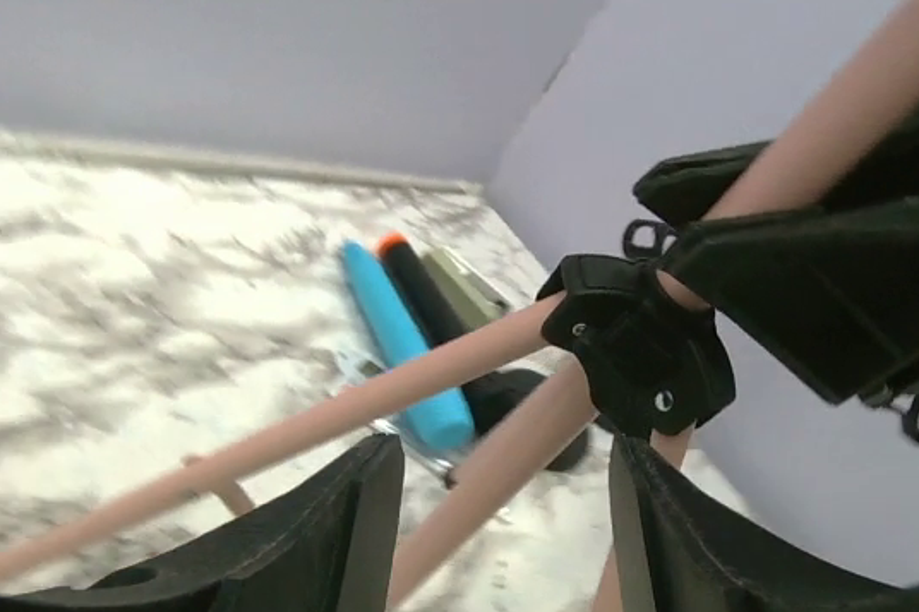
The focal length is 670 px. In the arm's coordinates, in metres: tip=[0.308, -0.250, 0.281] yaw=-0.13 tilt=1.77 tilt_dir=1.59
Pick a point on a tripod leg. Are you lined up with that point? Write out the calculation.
Tripod leg: pixel (513, 338)
Spot straight below the gripper: below the picture
Gap right in the picture: about 0.002 m
Gap up in the picture: about 0.052 m
Picture right, in the arm's axes = (cos(yaw), sin(yaw)) = (cos(-0.13), sin(-0.13)) = (0.992, -0.130)
Picture up, in the arm's axes = (-sin(yaw), cos(yaw)) = (0.130, 0.992)
Move = gap right * picture right + gap up * picture up = 0.002 * (0.992, -0.130) + 0.052 * (0.130, 0.992) = (0.009, 0.051) m
Goal = tip + move = (0.308, -0.250) + (0.009, 0.051) = (0.317, -0.199) m
Length of the move = sqrt(0.009^2 + 0.051^2) = 0.052 m
Lined up (within 0.02 m)? 0.052 >= 0.02, so no
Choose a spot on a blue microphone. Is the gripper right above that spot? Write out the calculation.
Blue microphone: pixel (439, 420)
Spot straight below the gripper: below the picture
Gap right in the picture: about 0.072 m
Gap up in the picture: about 0.268 m
Picture right, in the arm's axes = (cos(yaw), sin(yaw)) = (cos(-0.13), sin(-0.13)) = (0.992, -0.130)
Picture up, in the arm's axes = (-sin(yaw), cos(yaw)) = (0.130, 0.992)
Move = gap right * picture right + gap up * picture up = 0.072 * (0.992, -0.130) + 0.268 * (0.130, 0.992) = (0.106, 0.256) m
Goal = tip + move = (0.308, -0.250) + (0.106, 0.256) = (0.414, 0.006) m
Length of the move = sqrt(0.106^2 + 0.256^2) = 0.277 m
Lined up (within 0.02 m)? 0.277 >= 0.02, so no
